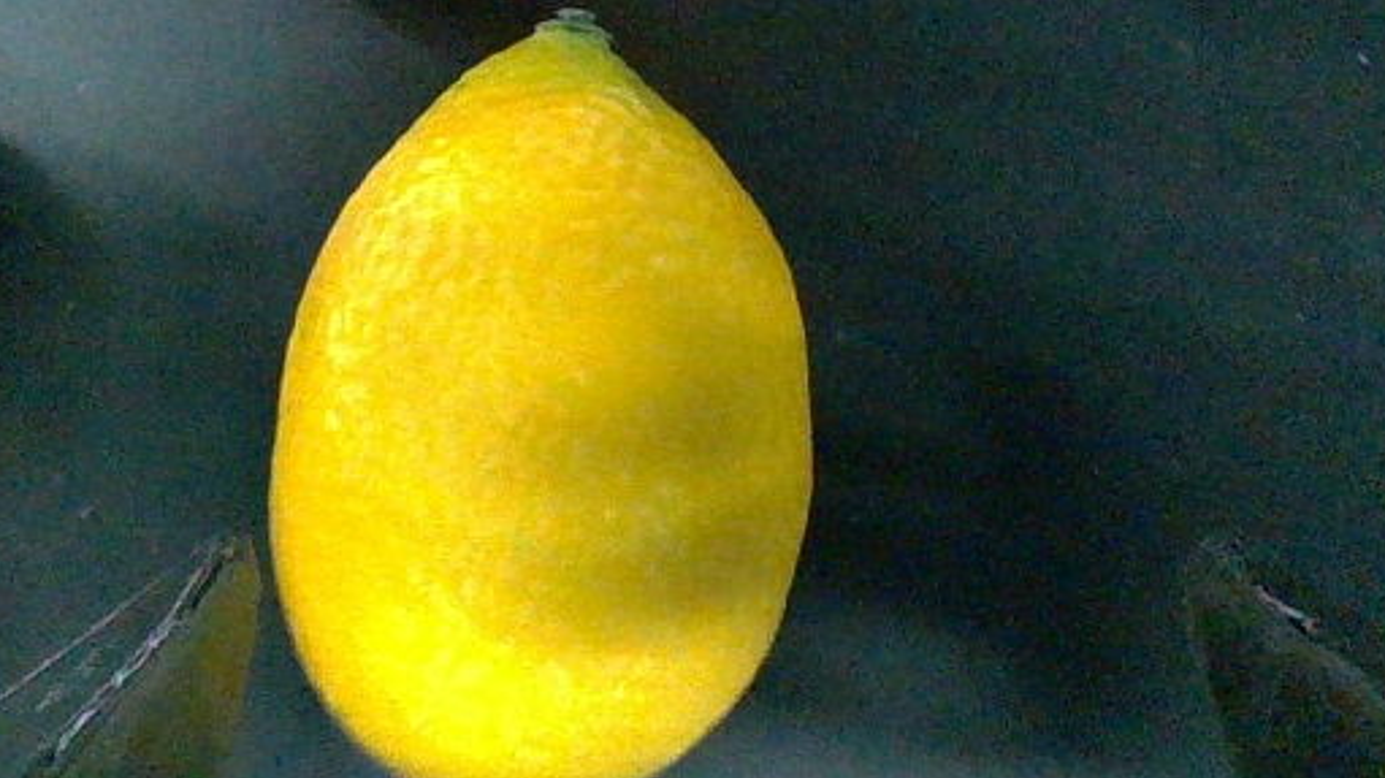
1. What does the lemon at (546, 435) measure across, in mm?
70
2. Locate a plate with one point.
Can't see any plate
